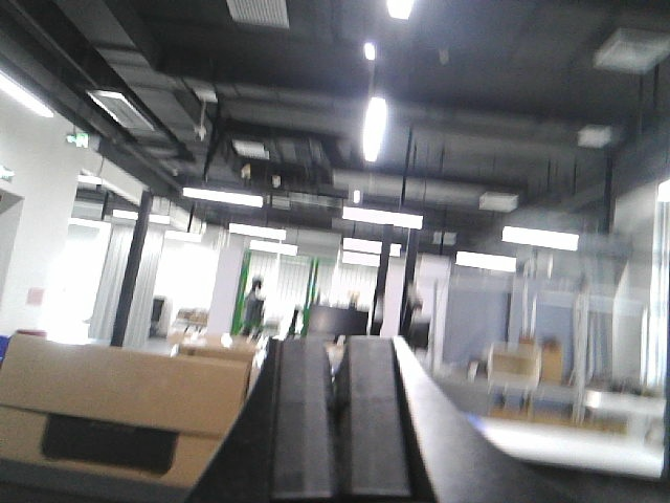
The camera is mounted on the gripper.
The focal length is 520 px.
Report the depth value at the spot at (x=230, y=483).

2.7 in

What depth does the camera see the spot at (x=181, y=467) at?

35.9 in

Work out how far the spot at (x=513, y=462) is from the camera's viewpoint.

2.9 in

